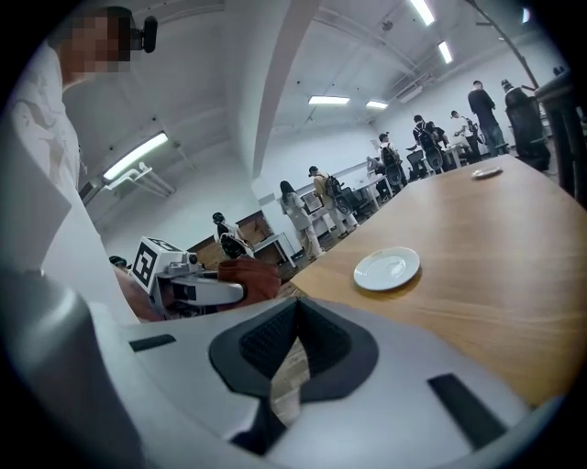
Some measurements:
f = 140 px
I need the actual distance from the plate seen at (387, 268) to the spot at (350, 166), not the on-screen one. 14.4 feet
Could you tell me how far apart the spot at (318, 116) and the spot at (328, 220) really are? 9.3 feet
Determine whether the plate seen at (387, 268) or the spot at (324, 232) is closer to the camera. the plate seen at (387, 268)
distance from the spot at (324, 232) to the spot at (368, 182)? 6.2 feet
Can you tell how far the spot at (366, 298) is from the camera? 0.8 feet
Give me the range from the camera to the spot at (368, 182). 11.6 feet
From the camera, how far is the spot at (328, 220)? 11.9 feet
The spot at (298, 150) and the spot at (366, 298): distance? 12.4 feet
